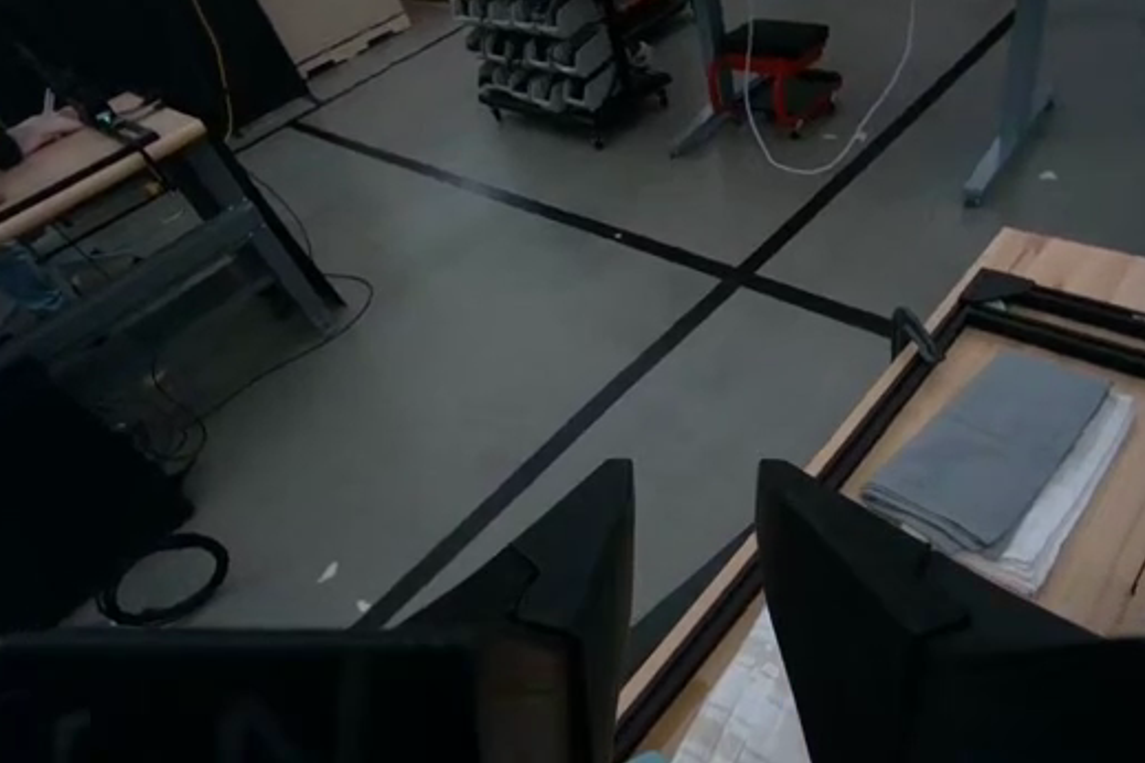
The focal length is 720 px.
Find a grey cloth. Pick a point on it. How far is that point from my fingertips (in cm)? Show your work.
Where the fingertips would meet: at (708, 502), depth: about 11.0 cm
Grey cloth: at (958, 484), depth: about 65.1 cm
Ahead = object depth - fingertip depth = 65.1 - 11.0 = 54.1 cm
Right of the fingertips: about 27.9 cm
Down from the fingertips: about 7.9 cm
Straight-line distance = sqrt(ahead^2 + right^2 + down^2) = sqrt(54.1^2 + 27.9^2 + 7.9^2) = 61.4 cm
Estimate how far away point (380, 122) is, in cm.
429.6
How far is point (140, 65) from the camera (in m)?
3.86
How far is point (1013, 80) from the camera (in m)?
2.30
